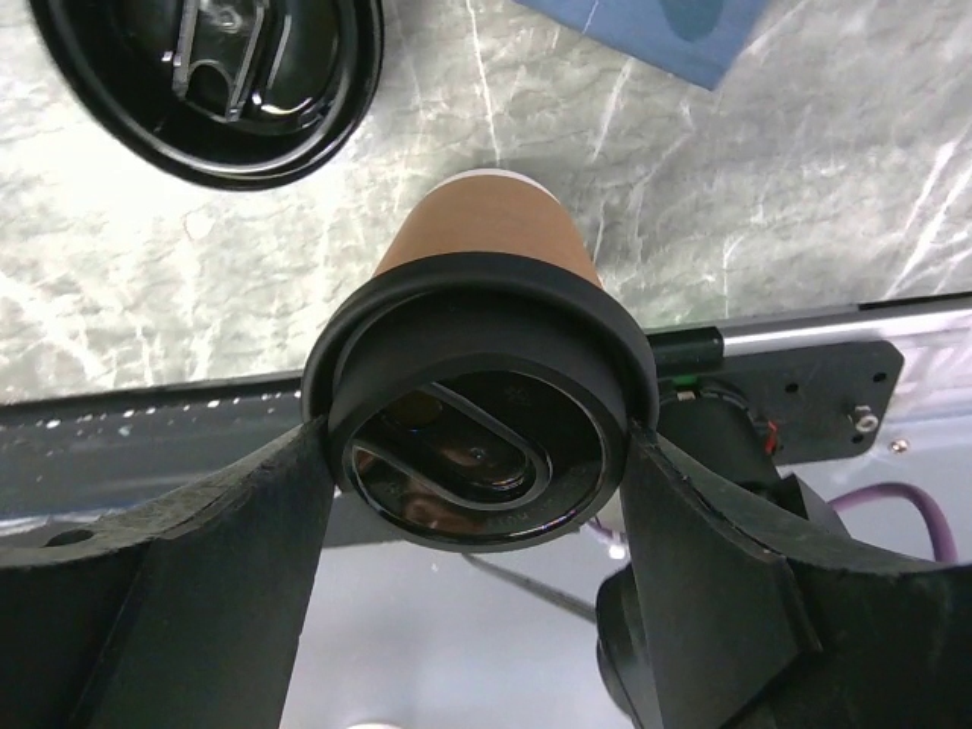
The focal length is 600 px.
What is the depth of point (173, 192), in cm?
21.7
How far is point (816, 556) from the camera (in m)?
0.066
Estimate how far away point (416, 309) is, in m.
0.123
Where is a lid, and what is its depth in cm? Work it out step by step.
Location: (237, 94)
Edges: (78, 94), (372, 94)
Size in the image = 372 - 78 = 294 px
Actual size ≈ 8.2 cm
Depth = focal length * actual size / size in the image = 600 * 8.2 / 294 = 16.7 cm
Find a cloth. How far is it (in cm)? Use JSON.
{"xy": [693, 38], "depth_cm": 18.9}
